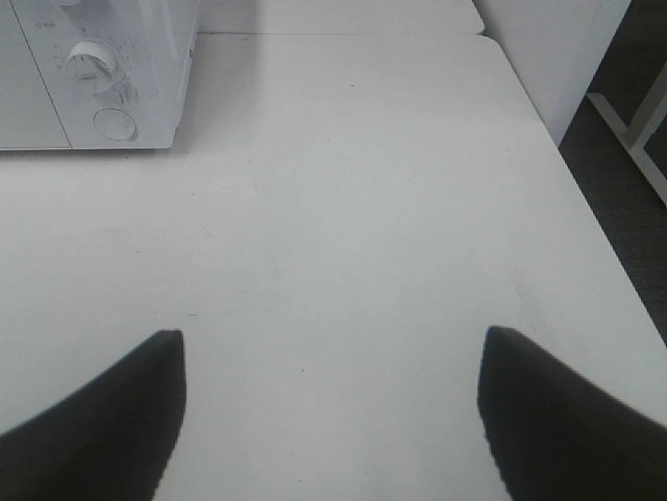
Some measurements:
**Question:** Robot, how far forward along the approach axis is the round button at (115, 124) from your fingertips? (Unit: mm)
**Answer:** 381

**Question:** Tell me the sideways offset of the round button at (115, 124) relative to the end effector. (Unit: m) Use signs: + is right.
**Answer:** -0.190

